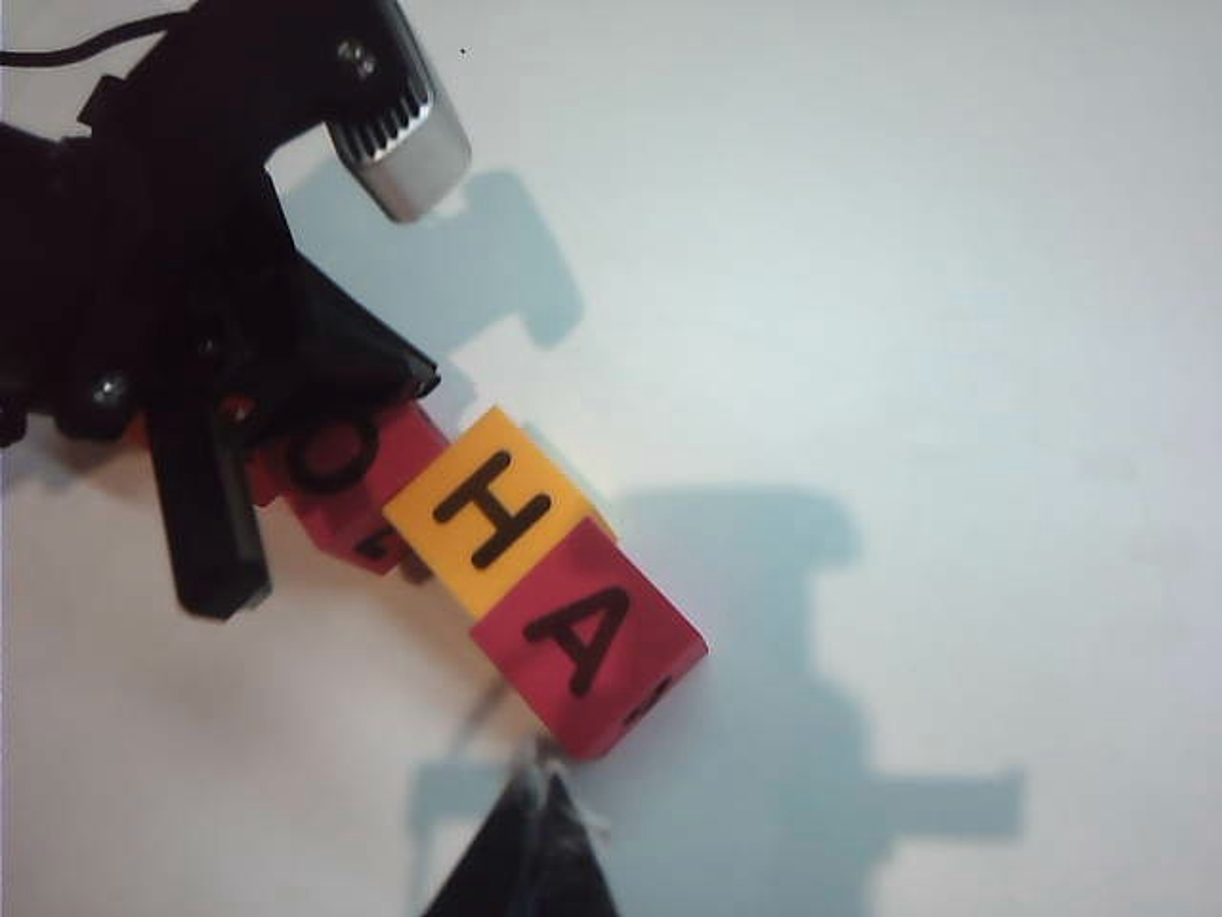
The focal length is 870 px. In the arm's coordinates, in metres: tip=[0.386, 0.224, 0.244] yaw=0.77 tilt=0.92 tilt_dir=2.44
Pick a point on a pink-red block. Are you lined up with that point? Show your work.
Pink-red block: pixel (592, 644)
Going straight down, the gripper lands at: (684, 790)
Error right in the picture ≈ -0.023 m
Error up in the picture ≈ 0.040 m
Picture right, in the arm's axes = (cos(yaw), sin(yaw)) = (cos(0.77), sin(0.77)) = (0.718, 0.696)
Picture up, in the arm's axes = (-sin(yaw), cos(yaw)) = (-0.696, 0.718)
Move = error right × picture right + error up × picture up = -0.023 × (0.718, 0.696) + 0.040 × (-0.696, 0.718) = (-0.044, 0.013) m
New position = tip + move = (0.386, 0.224) + (-0.044, 0.013) = (0.342, 0.237) m
Distance to move = √((-0.044)² + 0.013²) = 0.046 m
Lined up (within 0.02 m)? 0.046 ≥ 0.02, so no
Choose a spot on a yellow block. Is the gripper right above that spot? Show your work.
Yellow block: pixel (489, 507)
Going straight down, the gripper lands at: (684, 790)
Error right in the picture ≈ -0.056 m
Error up in the picture ≈ 0.083 m
Picture right, in the arm's axes = (cos(yaw), sin(yaw)) = (cos(0.77), sin(0.77)) = (0.718, 0.696)
Picture up, in the arm's axes = (-sin(yaw), cos(yaw)) = (-0.696, 0.718)
Move = error right × picture right + error up × picture up = -0.056 × (0.718, 0.696) + 0.083 × (-0.696, 0.718) = (-0.098, 0.021) m
New position = tip + move = (0.386, 0.224) + (-0.098, 0.021) = (0.288, 0.245) m
Distance to move = √((-0.098)² + 0.021²) = 0.100 m
Lined up (within 0.02 m)? 0.100 ≥ 0.02, so no
